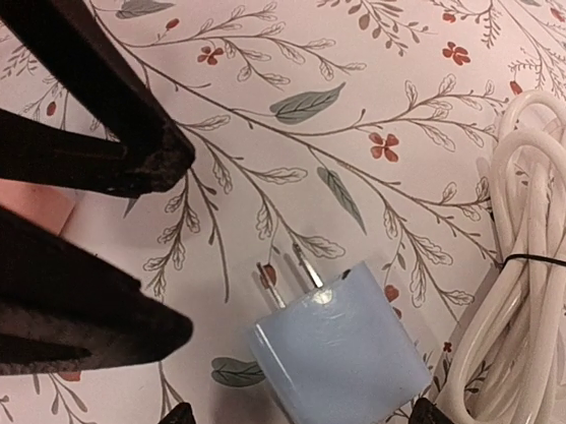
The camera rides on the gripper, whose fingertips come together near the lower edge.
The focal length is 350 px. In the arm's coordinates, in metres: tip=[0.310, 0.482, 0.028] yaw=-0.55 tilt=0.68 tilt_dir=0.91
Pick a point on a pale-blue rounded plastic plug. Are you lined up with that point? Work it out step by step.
Pale-blue rounded plastic plug: pixel (338, 358)
Going straight down, the gripper lands at: (302, 420)
Error right in the picture ≈ 0.009 m
Error up in the picture ≈ 0.020 m
Picture right, in the arm's axes = (cos(yaw), sin(yaw)) = (cos(-0.55), sin(-0.55)) = (0.853, -0.523)
Picture up, in the arm's axes = (-sin(yaw), cos(yaw)) = (0.523, 0.853)
Move = error right · picture right + error up · picture up = 0.009 · (0.853, -0.523) + 0.020 · (0.523, 0.853) = (0.018, 0.012) m
New position = tip + move = (0.310, 0.482) + (0.018, 0.012) = (0.328, 0.494) m
Length of the move = √(0.018² + 0.012²) = 0.022 m
Lined up (within 0.02 m)? 0.022 ≥ 0.02, so no
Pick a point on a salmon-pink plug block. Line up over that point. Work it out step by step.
Salmon-pink plug block: pixel (40, 203)
Going straight down, the gripper lands at: (302, 420)
Error right in the picture ≈ -0.089 m
Error up in the picture ≈ 0.066 m
Picture right, in the arm's axes = (cos(yaw), sin(yaw)) = (cos(-0.55), sin(-0.55)) = (0.853, -0.523)
Picture up, in the arm's axes = (-sin(yaw), cos(yaw)) = (0.523, 0.853)
Move = error right · picture right + error up · picture up = -0.089 · (0.853, -0.523) + 0.066 · (0.523, 0.853) = (-0.041, 0.103) m
New position = tip + move = (0.310, 0.482) + (-0.041, 0.103) = (0.269, 0.585) m
Length of the move = √((-0.041)² + 0.103²) = 0.111 m
Lined up before the move (within 0.02 m)? 0.111 ≥ 0.02, so no
